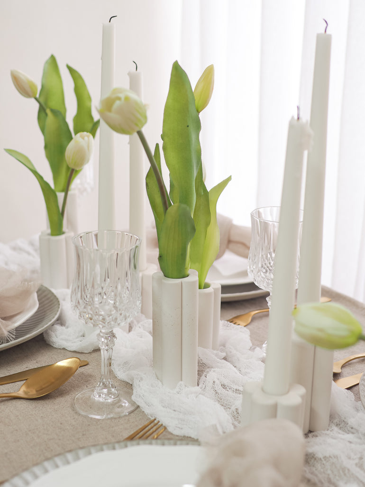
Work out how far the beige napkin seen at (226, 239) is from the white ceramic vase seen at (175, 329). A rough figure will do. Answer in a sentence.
The distance separating the beige napkin seen at (226, 239) and the white ceramic vase seen at (175, 329) is roughly 45 cm.

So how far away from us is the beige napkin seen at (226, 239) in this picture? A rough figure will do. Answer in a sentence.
Looking through the camera, the beige napkin seen at (226, 239) is about 112 cm away.

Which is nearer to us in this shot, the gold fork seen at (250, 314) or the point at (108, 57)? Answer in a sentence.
Comparing the gold fork seen at (250, 314) and the point at (108, 57), the smaller distance from the camera belongs to the point at (108, 57).

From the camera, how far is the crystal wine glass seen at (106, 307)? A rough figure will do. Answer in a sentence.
The range from the camera to the crystal wine glass seen at (106, 307) is 67 cm.

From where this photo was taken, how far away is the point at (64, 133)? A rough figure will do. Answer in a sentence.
The depth of the point at (64, 133) is 94 cm.

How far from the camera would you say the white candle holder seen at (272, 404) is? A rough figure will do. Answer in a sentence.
The distance from the camera to the white candle holder seen at (272, 404) is 59 cm.

